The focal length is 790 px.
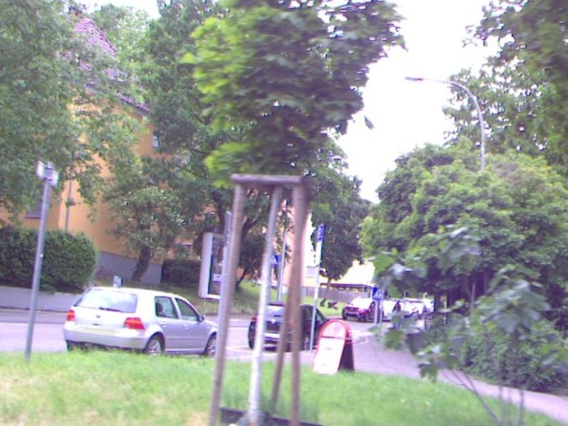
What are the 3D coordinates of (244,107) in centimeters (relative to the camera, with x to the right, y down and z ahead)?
(-32, -90, 758)

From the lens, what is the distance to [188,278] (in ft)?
168

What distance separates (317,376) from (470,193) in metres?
9.02

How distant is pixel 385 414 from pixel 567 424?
152 inches

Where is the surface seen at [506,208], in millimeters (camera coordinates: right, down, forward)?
(5666, -178, 19736)

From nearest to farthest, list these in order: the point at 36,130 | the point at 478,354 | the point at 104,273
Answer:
the point at 478,354
the point at 36,130
the point at 104,273

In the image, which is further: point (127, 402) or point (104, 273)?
point (104, 273)

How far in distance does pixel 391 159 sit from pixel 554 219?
7278 millimetres

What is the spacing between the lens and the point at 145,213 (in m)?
44.8

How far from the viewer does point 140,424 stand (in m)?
7.49

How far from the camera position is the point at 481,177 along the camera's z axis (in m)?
21.0

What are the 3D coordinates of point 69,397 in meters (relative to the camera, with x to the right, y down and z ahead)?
(-2.16, 1.85, 8.56)

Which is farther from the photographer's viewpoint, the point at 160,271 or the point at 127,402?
the point at 160,271

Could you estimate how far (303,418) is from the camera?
7401mm

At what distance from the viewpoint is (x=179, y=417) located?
7659 mm

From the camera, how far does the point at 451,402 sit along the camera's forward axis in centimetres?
1144

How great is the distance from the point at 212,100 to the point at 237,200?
2.78 feet

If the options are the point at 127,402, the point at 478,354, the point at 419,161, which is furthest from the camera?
the point at 419,161

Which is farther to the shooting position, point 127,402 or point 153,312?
point 153,312

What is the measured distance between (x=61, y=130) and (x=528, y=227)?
17.9m

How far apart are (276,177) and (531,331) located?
9.85 feet

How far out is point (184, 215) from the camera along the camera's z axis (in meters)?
46.5

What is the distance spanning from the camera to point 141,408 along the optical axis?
7.93 m
